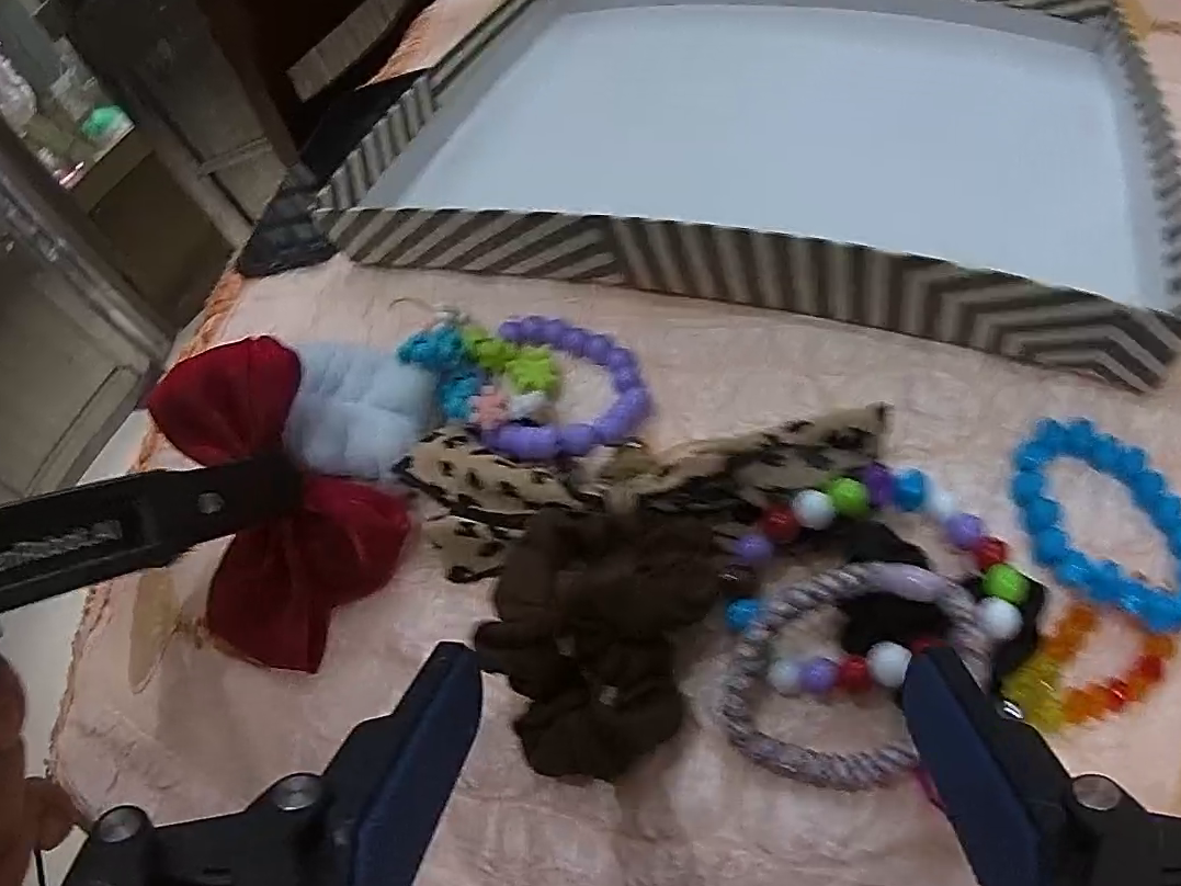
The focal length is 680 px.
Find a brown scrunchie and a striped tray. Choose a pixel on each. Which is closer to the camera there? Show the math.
Brown scrunchie: pixel (592, 598), depth ≈ 15.6 cm
Striped tray: pixel (939, 152), depth ≈ 22.8 cm
Depths: 15.6 < 22.8
Closer to the camera: brown scrunchie
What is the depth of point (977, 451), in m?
0.177
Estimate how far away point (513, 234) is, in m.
0.212
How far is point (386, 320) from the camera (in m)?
0.246
